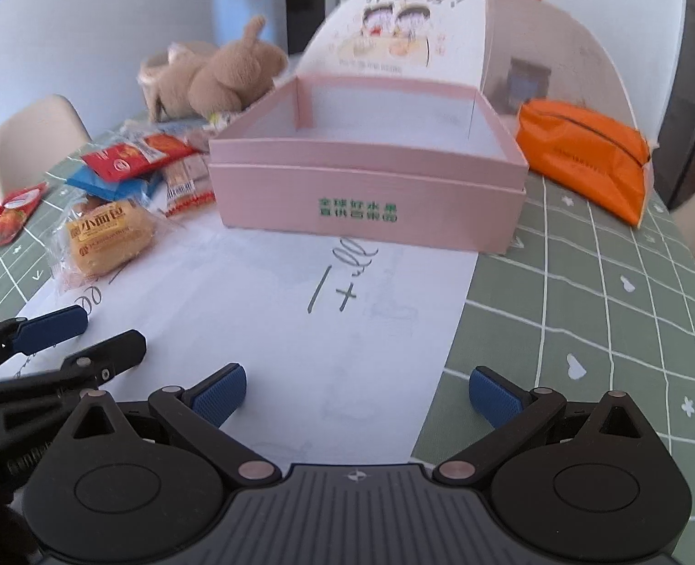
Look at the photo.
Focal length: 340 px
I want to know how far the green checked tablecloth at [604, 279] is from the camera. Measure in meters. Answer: 0.197 meters
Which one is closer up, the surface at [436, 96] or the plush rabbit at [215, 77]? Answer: The surface at [436, 96]
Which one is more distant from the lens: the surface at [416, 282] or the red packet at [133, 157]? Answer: The red packet at [133, 157]
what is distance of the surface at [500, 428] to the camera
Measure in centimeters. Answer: 6.6 centimeters
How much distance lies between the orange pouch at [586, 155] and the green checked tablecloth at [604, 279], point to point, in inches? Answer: 5.4 inches
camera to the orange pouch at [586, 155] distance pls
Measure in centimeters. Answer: 25.0 centimeters
